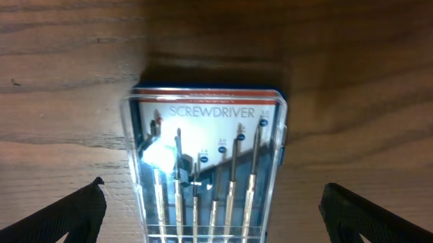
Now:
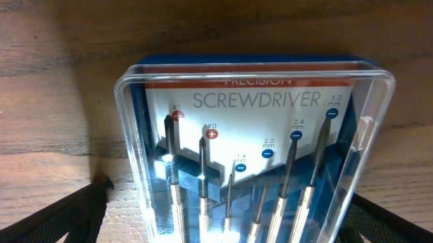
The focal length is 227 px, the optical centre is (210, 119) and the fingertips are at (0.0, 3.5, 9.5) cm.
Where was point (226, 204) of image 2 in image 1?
[193, 185]
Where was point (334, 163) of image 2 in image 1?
[266, 157]
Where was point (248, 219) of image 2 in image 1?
[210, 198]
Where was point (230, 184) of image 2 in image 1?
[196, 171]
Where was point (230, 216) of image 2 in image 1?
[196, 194]
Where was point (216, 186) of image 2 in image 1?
[186, 171]
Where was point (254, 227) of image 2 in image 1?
[214, 203]
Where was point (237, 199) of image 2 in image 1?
[201, 181]
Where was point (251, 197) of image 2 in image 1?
[210, 180]
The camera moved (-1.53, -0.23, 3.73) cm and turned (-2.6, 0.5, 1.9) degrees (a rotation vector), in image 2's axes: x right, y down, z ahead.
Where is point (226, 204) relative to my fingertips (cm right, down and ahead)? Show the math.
Match in image 1: (193, 185)
Lens distortion: small
Without the rotation = (193, 185) rotated by (2.6, -0.5, -1.9) degrees = (193, 175)
Parallax in x = 193 - 226 = -33 px
Pixels from centre = 193 - 210 = -17 px
Depth = (focal length * move right - pixels from centre * move ahead) / parallax = (227 * (-1.53) - (-17) * 3.73) / (-33) = (-347.31 - (-63.41)) / (-33) = -283.9 / (-33) = 8.6 cm
Right of the camera = (x - centre x) * depth / focal length = (226 - 210) * 8.6 / 227 = 0.6 cm
Down from the camera = (y - centre y) * depth / focal length = (204 - 119) * 8.6 / 227 = 3.2 cm
From the fingertips = (right, down, depth) - fingertips = (0.6, 3.2, 8.6) - (0.0, 3.5, 9.5) = (0.6, -0.3, -0.9) cm
Between the fingers? yes
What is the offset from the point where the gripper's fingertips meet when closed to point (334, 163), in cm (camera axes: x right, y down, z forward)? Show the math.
Match in image 1: (266, 157)
Lens distortion: small
Without the rotation = (266, 157) rotated by (2.6, -0.5, -1.9) degrees = (265, 145)
Parallax in x = 265 - 334 = -69 px
Pixels from centre = 265 - 210 = 55 px
Depth = (focal length * move right - pixels from centre * move ahead) / parallax = (227 * (-1.53) - 55 * 3.73) / (-69) = (-347.31 - 205.15) / (-69) = -552.46 / (-69) = 8.0 cm
Right of the camera = (x - centre x) * depth / focal length = (334 - 210) * 8.0 / 227 = 4.4 cm
Down from the camera = (y - centre y) * depth / focal length = (163 - 119) * 8.0 / 227 = 1.6 cm
From the fingertips = (right, down, depth) - fingertips = (4.4, 1.6, 8.0) - (0.0, 3.5, 9.5) = (4.4, -1.9, -1.5) cm
Between the fingers? no
